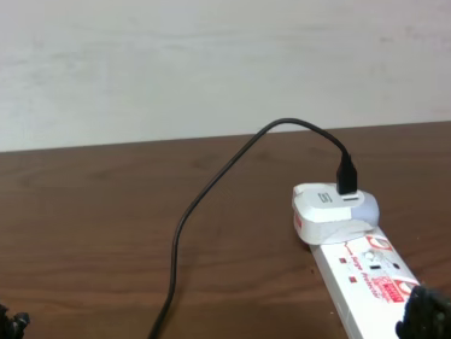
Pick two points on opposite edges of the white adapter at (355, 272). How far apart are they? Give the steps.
Physical span ≈ 6.7 cm
Endpoints: (327, 286), (396, 253)
Span in the image = √((396 - 327)² + (286 - 253)²) = 76 px
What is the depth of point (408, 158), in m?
0.52
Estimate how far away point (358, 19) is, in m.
0.54
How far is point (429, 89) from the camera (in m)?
0.59
